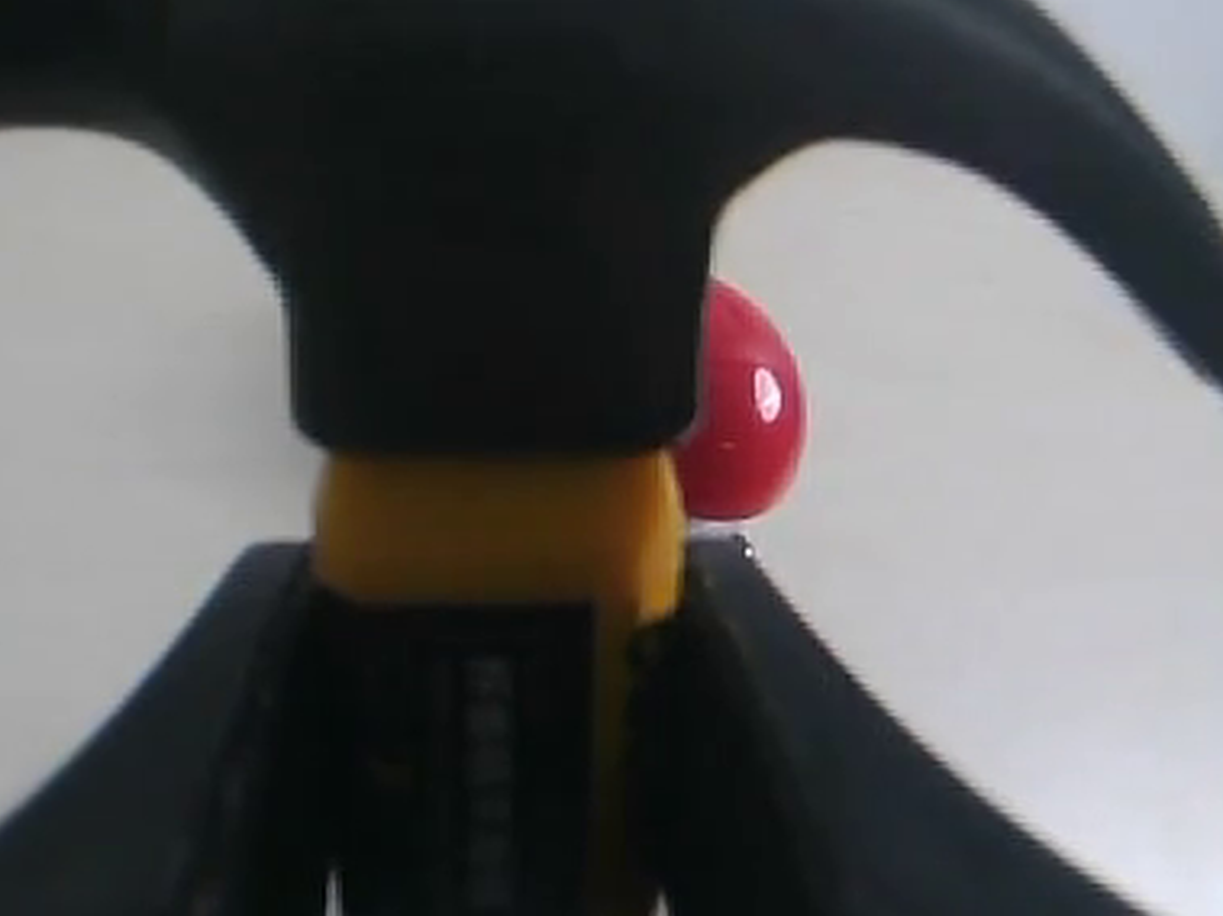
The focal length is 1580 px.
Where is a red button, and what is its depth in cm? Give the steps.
Pixel: (743, 411)
Edges: (725, 520), (766, 314)
Size in the image = √((766 − 725)² + (520 − 314)²) = 210 px
True size ≈ 6.8 cm
Distance = focal length × true size ÷ size in the image = 1580 × 6.8 ÷ 210 = 51.2 cm
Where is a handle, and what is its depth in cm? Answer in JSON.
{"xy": [495, 566], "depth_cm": 9.5}
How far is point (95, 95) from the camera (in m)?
0.089
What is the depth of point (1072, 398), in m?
0.703
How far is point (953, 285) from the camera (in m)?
0.717
